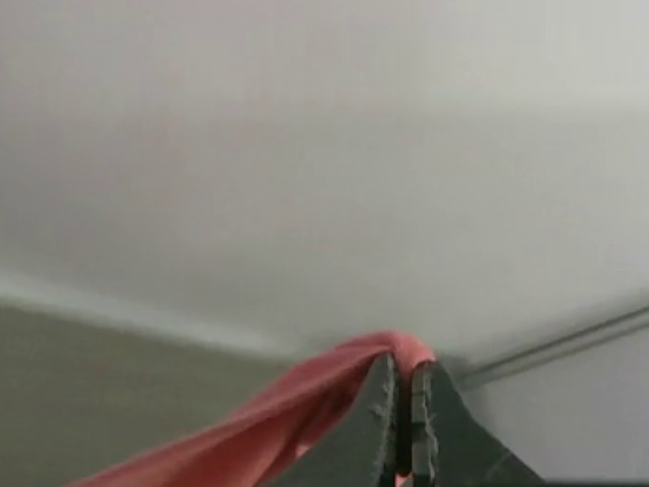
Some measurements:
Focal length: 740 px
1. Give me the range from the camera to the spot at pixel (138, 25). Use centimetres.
Around 42.6 cm.
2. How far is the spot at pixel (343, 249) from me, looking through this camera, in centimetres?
The depth is 69.3 cm.
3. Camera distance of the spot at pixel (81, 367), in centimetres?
Looks like 69.8 cm.
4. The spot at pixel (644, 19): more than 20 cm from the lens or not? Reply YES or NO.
YES
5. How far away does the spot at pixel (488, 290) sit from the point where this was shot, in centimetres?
That's 82.9 cm.
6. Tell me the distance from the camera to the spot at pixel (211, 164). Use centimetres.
Its depth is about 55.1 cm.
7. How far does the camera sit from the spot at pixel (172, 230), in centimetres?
62.9 cm or so.
